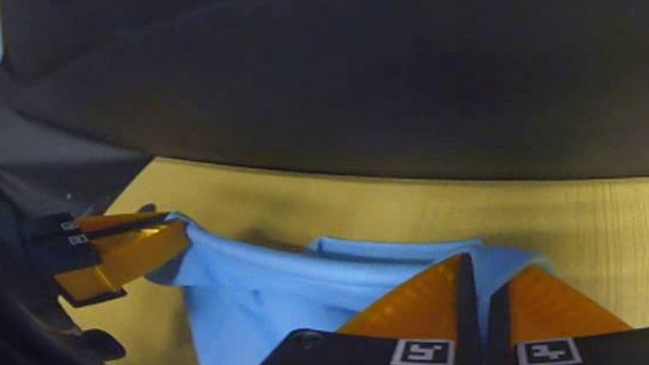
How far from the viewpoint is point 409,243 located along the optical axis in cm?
28.3

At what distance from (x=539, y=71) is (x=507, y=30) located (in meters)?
0.032

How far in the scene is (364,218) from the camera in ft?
1.091

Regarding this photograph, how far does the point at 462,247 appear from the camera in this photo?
0.250m

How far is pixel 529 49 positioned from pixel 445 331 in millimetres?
126

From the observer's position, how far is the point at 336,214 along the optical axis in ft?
1.162

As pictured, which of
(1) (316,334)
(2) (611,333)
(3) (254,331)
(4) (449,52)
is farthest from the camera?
(3) (254,331)

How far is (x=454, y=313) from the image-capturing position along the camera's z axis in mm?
95

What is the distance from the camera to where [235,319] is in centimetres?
30.0

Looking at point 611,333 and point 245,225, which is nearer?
point 611,333

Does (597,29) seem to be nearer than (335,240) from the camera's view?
Yes

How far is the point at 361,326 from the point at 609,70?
0.154 m

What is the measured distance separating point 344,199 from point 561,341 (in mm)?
303

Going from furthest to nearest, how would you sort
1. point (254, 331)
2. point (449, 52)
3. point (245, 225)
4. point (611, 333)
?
point (245, 225) → point (254, 331) → point (449, 52) → point (611, 333)

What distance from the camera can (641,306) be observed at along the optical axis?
144 mm

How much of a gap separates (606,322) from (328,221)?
0.294 metres

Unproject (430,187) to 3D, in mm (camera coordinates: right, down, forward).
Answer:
(98, 5, 315)

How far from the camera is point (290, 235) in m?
0.367

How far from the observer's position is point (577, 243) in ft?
0.663

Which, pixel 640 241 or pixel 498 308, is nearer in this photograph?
pixel 498 308

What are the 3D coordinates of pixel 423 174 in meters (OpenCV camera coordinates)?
(0.090, -0.008, 0.308)

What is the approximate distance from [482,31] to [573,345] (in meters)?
0.130

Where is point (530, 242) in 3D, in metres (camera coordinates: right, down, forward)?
(0.148, 0.057, 0.227)
